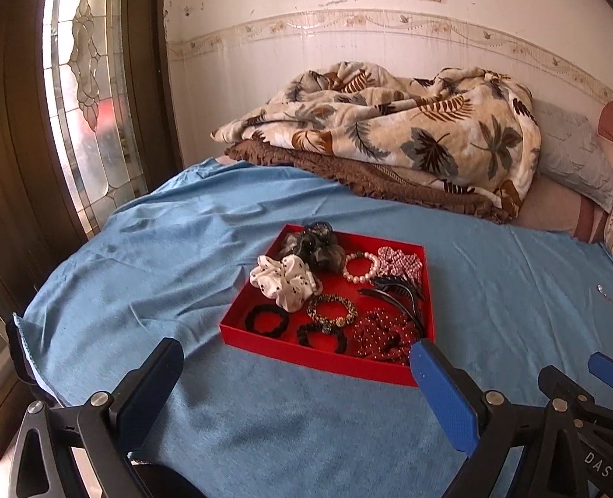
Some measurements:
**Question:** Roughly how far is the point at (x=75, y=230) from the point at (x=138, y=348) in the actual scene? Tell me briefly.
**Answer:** Somewhere around 756 mm.

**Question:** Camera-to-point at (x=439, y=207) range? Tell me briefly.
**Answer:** 613 mm or so.

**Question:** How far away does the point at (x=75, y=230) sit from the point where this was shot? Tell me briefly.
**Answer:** About 684 mm from the camera.

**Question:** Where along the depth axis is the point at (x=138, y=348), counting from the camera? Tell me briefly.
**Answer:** Estimated at 271 mm.

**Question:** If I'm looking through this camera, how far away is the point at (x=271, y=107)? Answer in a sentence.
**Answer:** I'd say 788 mm.

